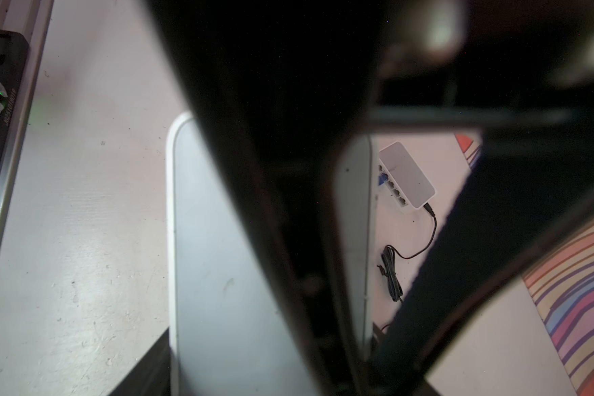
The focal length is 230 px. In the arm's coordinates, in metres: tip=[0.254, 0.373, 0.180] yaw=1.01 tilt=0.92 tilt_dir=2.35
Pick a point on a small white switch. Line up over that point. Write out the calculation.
Small white switch: pixel (409, 172)
Going straight down, the gripper lands at: (219, 317)
Error right in the picture ≈ 0.284 m
Error up in the picture ≈ 0.196 m
Picture right, in the arm's axes = (cos(yaw), sin(yaw)) = (cos(1.01), sin(1.01)) = (0.532, 0.847)
Picture up, in the arm's axes = (-sin(yaw), cos(yaw)) = (-0.847, 0.532)
Move = error right · picture right + error up · picture up = 0.284 · (0.532, 0.847) + 0.196 · (-0.847, 0.532) = (-0.015, 0.345) m
Target = tip + move = (0.254, 0.373) + (-0.015, 0.345) = (0.239, 0.718) m
Length of the move = √((-0.015)² + 0.345²) = 0.345 m
Already lined up (within 0.02 m)? 0.345 ≥ 0.02, so no
